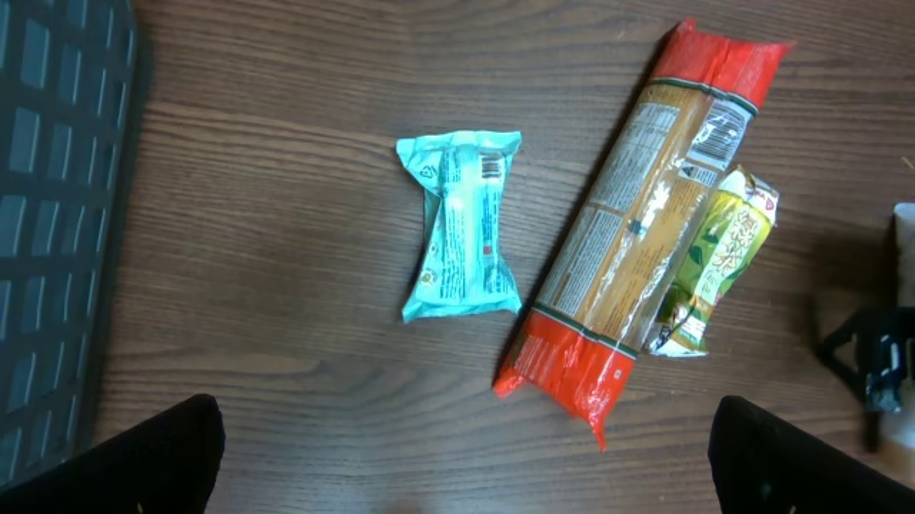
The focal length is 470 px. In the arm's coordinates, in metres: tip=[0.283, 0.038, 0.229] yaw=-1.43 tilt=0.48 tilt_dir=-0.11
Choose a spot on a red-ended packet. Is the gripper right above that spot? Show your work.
Red-ended packet: at (589, 319)
Spot straight below the gripper: (415, 310)
Offset right in the picture: about 0.111 m
Offset up in the picture: about -0.004 m
Picture right, in the arm's axes = (cos(yaw), sin(yaw)) = (cos(-1.43), sin(-1.43)) = (0.140, -0.990)
Picture up, in the arm's axes = (-sin(yaw), cos(yaw)) = (0.990, 0.140)
Move = offset right * picture right + offset up * picture up = 0.111 * (0.140, -0.990) + (-0.004) * (0.990, 0.140) = (0.012, -0.110) m
Target = tip + move = (0.283, 0.038) + (0.012, -0.110) = (0.295, -0.072) m
Length of the move = sqrt(0.012^2 + (-0.110)^2) = 0.111 m
Lined up (within 0.02 m)? 0.111 >= 0.02, so no
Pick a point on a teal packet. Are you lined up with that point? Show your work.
Teal packet: at (459, 162)
Spot straight below the gripper: (415, 310)
Offset right in the picture: about 0.027 m
Offset up in the picture: about 0.097 m
Picture right, in the arm's axes = (cos(yaw), sin(yaw)) = (cos(-1.43), sin(-1.43)) = (0.140, -0.990)
Picture up, in the arm's axes = (-sin(yaw), cos(yaw)) = (0.990, 0.140)
Move = offset right * picture right + offset up * picture up = 0.027 * (0.140, -0.990) + 0.097 * (0.990, 0.140) = (0.100, -0.013) m
Target = tip + move = (0.283, 0.038) + (0.100, -0.013) = (0.383, 0.025) m
Length of the move = sqrt(0.100^2 + (-0.013)^2) = 0.101 m
Lined up (within 0.02 m)? 0.101 >= 0.02, so no
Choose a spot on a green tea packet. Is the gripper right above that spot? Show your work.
Green tea packet: at (732, 234)
Spot straight below the gripper: (415, 310)
Offset right in the picture: about 0.212 m
Offset up in the picture: about 0.053 m
Picture right, in the arm's axes = (cos(yaw), sin(yaw)) = (cos(-1.43), sin(-1.43)) = (0.140, -0.990)
Picture up, in the arm's axes = (-sin(yaw), cos(yaw)) = (0.990, 0.140)
Move = offset right * picture right + offset up * picture up = 0.212 * (0.140, -0.990) + 0.053 * (0.990, 0.140) = (0.082, -0.202) m
Target = tip + move = (0.283, 0.038) + (0.082, -0.202) = (0.365, -0.164) m
Length of the move = sqrt(0.082^2 + (-0.202)^2) = 0.218 m
Lined up (within 0.02 m)? 0.218 >= 0.02, so no
